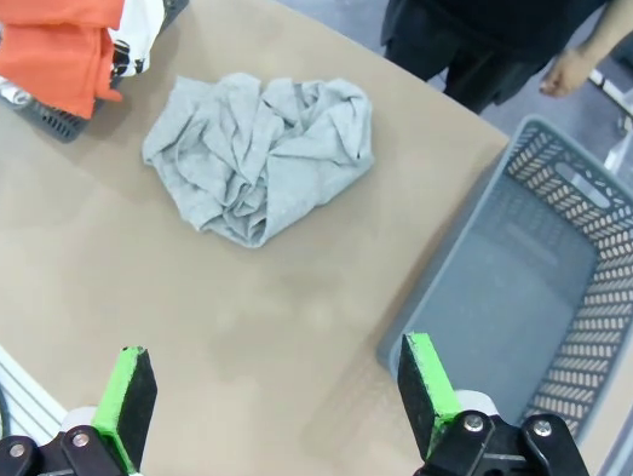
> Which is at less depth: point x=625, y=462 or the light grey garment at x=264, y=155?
In the depth comparison of point x=625, y=462 and the light grey garment at x=264, y=155, the closer one is the light grey garment at x=264, y=155.
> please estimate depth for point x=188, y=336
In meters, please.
Looking through the camera, point x=188, y=336 is about 0.467 meters away.
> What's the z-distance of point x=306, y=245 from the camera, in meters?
Looking through the camera, point x=306, y=245 is about 0.494 meters away.
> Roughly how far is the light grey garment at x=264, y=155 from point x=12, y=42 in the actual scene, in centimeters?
Going straight from the light grey garment at x=264, y=155 to point x=12, y=42 covers 29.2 centimeters.
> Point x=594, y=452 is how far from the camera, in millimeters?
Point x=594, y=452 is at a depth of 459 millimeters.
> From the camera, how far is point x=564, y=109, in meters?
Point x=564, y=109 sits 1.553 meters from the camera.
